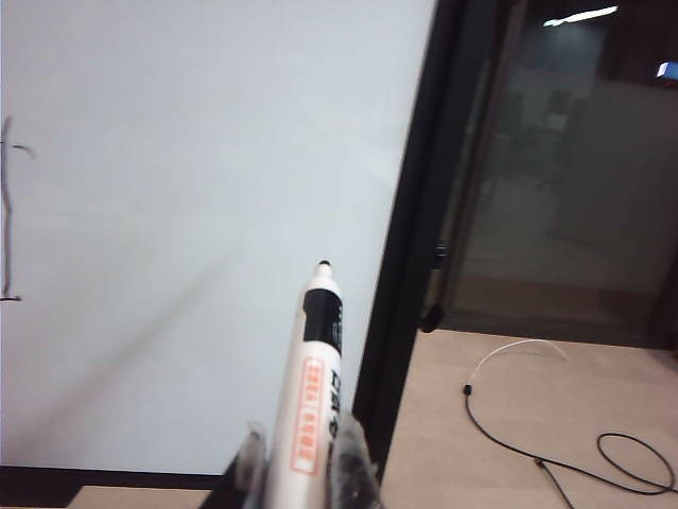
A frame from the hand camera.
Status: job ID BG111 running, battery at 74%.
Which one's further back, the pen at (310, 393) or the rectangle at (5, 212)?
The rectangle is more distant.
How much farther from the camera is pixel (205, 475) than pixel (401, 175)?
Close to 8.5 centimetres.
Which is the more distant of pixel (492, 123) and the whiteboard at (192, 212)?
Pixel (492, 123) lies farther out.
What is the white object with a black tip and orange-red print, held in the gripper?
Marker
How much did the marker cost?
Can't tell from the photo.
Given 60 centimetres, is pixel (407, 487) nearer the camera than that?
no
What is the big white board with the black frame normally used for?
Writing and drawing on.
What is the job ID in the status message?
The job ID is BG111.
